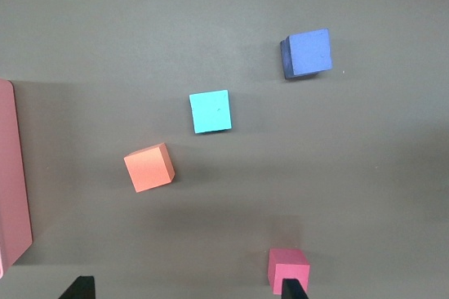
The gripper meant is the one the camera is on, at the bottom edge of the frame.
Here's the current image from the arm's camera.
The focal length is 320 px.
the top block at (306, 51) approach-axis distance ahead of gripper: 320 mm
the top block at (306, 51) alignment move from the tool axis: 152 mm right, 204 mm up
